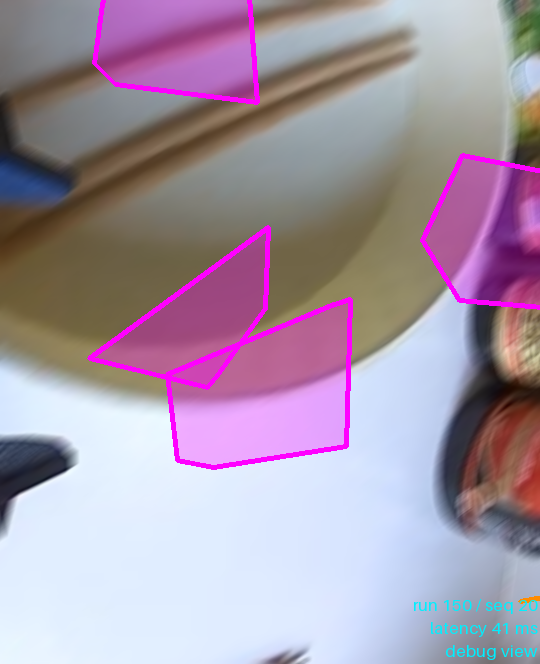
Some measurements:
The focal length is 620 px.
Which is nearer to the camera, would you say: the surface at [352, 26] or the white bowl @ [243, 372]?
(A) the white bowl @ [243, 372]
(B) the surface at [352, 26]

A

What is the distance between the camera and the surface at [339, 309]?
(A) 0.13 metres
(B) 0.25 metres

B

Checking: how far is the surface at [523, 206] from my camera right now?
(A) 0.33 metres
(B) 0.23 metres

A

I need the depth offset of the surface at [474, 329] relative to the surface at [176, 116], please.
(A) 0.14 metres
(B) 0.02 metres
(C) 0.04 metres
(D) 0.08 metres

A

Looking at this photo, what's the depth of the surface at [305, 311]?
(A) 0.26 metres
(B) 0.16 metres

A

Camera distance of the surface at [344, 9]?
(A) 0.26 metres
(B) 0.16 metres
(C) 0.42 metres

A

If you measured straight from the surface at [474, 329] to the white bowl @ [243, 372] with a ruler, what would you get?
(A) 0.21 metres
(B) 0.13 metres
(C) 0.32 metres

A

